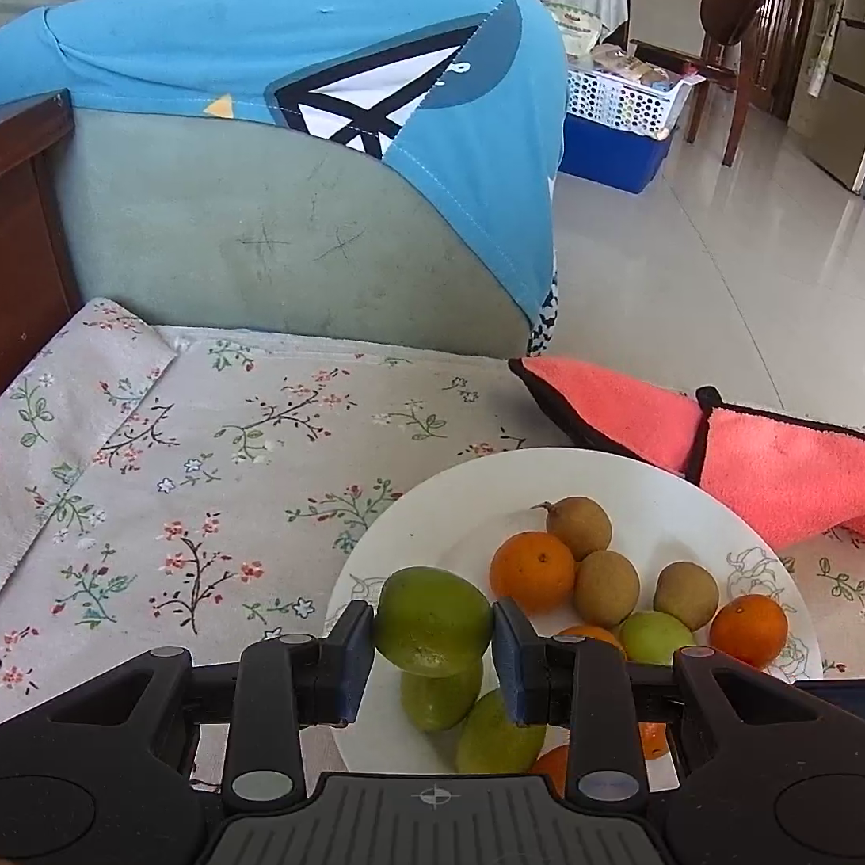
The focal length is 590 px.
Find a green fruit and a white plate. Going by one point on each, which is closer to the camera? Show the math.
Green fruit: pixel (434, 623), depth ≈ 13.9 cm
White plate: pixel (451, 523), depth ≈ 25.5 cm
Depths: 13.9 < 25.5
Closer to the camera: green fruit
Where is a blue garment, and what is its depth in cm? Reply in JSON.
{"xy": [425, 65], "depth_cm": 24.5}
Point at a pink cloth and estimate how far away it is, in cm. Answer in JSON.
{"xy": [799, 479], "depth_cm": 25.9}
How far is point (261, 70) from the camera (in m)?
0.25
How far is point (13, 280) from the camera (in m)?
0.27
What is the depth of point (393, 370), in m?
0.35
